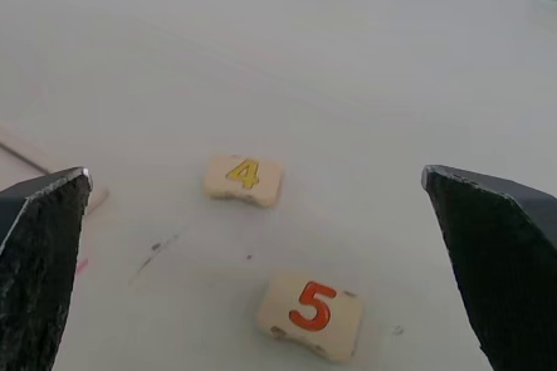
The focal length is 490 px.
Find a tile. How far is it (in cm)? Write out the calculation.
Pixel: (316, 315)
Edge pixels: (266, 295), (357, 331)
Span in the image = √((357 − 266)² + (331 − 295)²) = 98 px
True span ≈ 3.5 cm
Distance = focal length × true span / span in the image = 490 × 3.5 / 98 = 17.5 cm
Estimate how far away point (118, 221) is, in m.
0.21
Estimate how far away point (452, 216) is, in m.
0.09
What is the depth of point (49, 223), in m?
0.08
